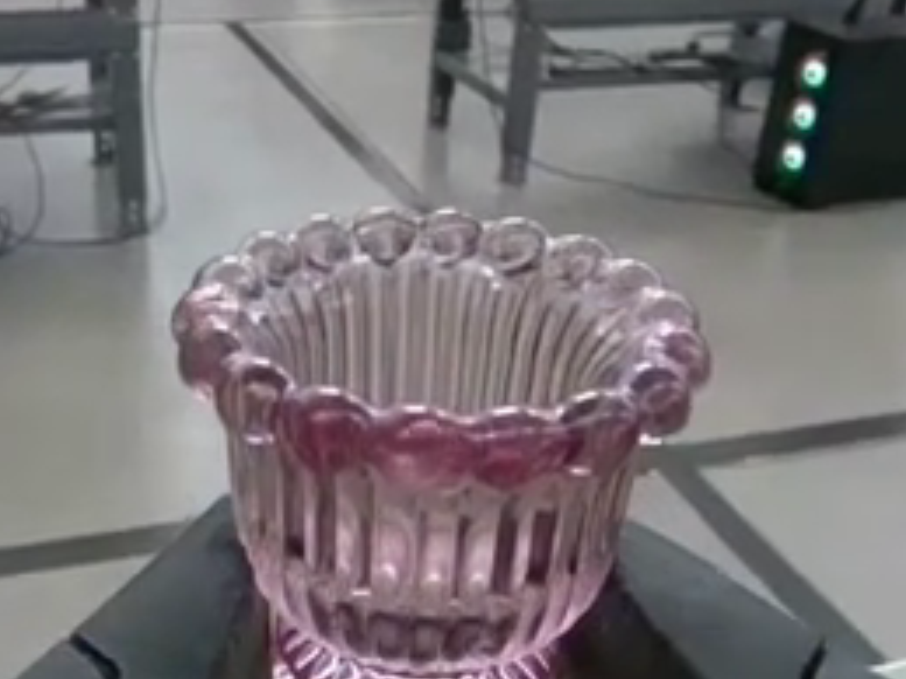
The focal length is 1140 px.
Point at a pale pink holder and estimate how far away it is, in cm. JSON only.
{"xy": [442, 362], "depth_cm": 10.5}
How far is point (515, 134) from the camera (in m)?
3.311
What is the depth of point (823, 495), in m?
2.071
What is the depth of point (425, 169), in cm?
352.5
